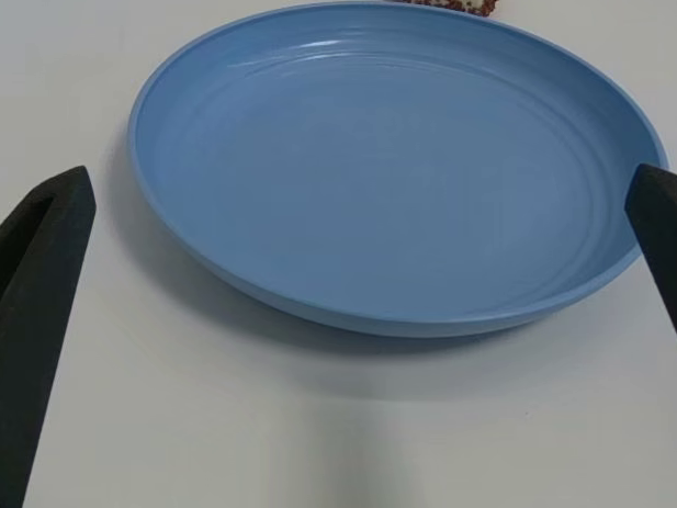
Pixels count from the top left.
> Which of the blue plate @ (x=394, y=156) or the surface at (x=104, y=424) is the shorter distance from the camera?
The surface at (x=104, y=424).
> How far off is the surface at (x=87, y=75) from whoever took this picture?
About 33.1 cm.
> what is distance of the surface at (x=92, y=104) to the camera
About 31.4 cm.
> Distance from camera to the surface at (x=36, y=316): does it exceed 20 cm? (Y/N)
N.
